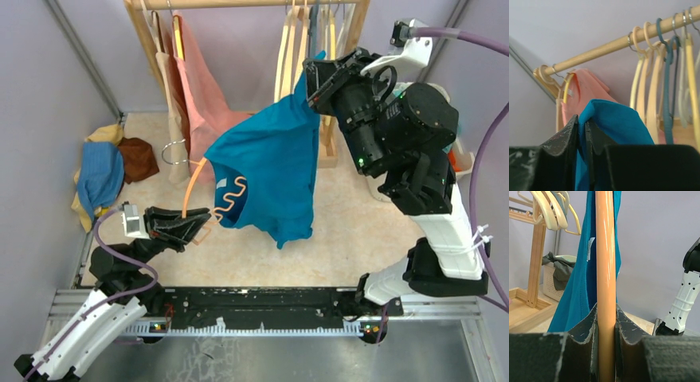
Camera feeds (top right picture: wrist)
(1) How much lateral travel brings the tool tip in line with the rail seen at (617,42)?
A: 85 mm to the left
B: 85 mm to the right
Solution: B: 85 mm to the right
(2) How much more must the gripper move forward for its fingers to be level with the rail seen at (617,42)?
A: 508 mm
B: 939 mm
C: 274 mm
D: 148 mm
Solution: C: 274 mm
